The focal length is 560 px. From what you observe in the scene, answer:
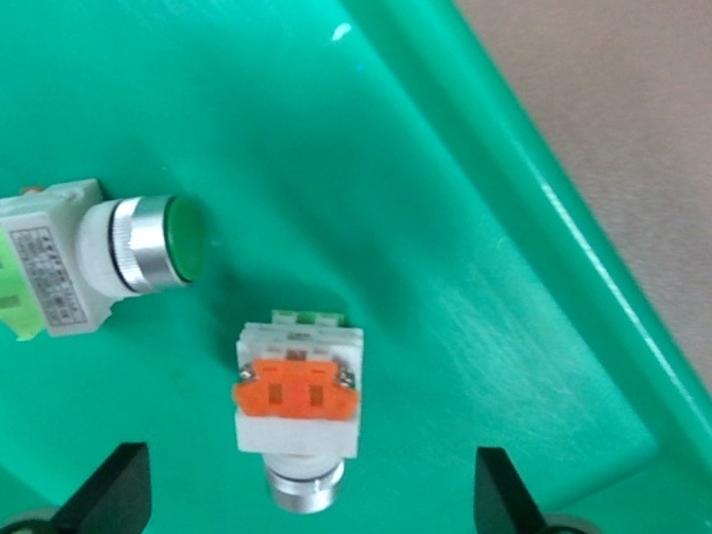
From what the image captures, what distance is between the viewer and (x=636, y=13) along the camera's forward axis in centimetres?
14.3

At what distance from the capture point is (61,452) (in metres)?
0.215

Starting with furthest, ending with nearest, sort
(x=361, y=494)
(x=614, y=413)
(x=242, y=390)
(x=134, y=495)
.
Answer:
1. (x=361, y=494)
2. (x=614, y=413)
3. (x=242, y=390)
4. (x=134, y=495)

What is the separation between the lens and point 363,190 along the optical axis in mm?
164

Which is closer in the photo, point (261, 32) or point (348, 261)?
point (261, 32)

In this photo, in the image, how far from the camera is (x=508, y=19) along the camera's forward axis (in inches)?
5.67

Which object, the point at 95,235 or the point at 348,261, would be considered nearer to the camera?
the point at 95,235

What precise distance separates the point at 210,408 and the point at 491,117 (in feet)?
0.461

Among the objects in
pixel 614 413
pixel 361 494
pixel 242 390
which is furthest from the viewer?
pixel 361 494

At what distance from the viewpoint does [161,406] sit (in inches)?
7.99

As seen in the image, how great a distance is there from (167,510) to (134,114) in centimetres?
16.0

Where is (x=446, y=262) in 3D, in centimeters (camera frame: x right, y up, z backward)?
(2.8, 0.1, -17.3)

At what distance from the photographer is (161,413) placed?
8.04 inches

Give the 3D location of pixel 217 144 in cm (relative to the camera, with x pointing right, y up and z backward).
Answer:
(-4.0, 3.5, -16.0)

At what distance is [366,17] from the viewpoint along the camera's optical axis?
0.462ft

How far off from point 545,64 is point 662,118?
37 mm

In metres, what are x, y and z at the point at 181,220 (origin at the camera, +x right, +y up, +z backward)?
(-0.049, 0.013, -0.155)

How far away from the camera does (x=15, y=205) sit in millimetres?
149

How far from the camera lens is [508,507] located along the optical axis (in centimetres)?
11.9

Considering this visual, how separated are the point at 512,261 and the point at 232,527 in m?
0.159

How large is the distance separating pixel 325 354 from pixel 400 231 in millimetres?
43

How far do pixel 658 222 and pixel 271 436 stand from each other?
0.132m
